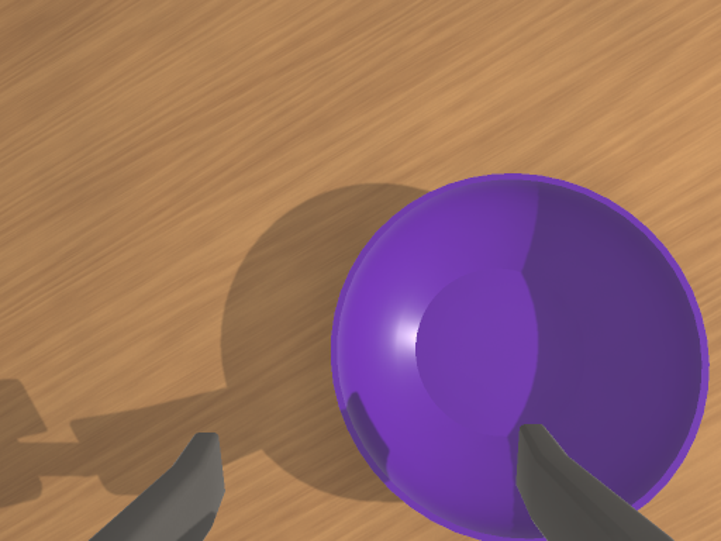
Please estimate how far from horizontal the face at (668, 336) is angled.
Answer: 58 deg
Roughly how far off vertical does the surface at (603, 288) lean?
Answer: 52 deg
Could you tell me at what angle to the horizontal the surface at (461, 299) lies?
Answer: 0 deg
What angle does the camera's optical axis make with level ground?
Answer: 79 deg
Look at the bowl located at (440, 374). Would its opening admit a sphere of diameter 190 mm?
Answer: nope
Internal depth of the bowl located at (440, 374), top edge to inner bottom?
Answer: 35 mm
